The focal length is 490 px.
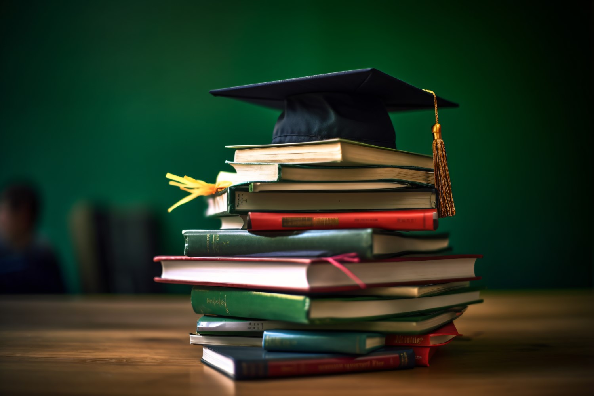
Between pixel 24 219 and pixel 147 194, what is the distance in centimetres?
67

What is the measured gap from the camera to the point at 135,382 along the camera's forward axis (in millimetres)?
590

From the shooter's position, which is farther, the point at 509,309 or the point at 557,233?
the point at 557,233

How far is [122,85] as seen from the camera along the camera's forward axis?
2.43m

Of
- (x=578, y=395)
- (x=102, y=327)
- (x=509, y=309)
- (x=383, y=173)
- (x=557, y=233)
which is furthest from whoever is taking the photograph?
(x=557, y=233)

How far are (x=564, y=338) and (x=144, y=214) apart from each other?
6.43 feet

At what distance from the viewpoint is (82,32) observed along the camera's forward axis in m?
2.44

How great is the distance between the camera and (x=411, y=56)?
2.26 m

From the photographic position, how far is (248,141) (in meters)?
2.30

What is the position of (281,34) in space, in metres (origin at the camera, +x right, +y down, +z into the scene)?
(-0.07, -0.77, 2.33)

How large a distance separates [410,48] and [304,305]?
75.5 inches

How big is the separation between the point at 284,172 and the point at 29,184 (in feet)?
7.21

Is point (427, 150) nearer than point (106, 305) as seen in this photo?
No

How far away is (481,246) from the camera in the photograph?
7.26 ft

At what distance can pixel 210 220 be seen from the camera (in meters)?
2.32

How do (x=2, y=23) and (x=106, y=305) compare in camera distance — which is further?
(x=2, y=23)

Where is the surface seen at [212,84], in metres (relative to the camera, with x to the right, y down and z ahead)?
(-0.40, -0.54, 2.37)

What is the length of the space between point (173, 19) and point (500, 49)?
154 cm

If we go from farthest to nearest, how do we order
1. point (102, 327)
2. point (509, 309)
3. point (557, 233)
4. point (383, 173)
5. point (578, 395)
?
point (557, 233) → point (509, 309) → point (102, 327) → point (383, 173) → point (578, 395)

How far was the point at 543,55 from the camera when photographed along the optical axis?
2.22 meters

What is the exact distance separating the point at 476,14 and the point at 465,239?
1022mm

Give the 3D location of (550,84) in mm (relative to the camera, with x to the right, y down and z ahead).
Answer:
(1134, -510, 2211)

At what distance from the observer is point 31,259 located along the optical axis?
97.2 inches
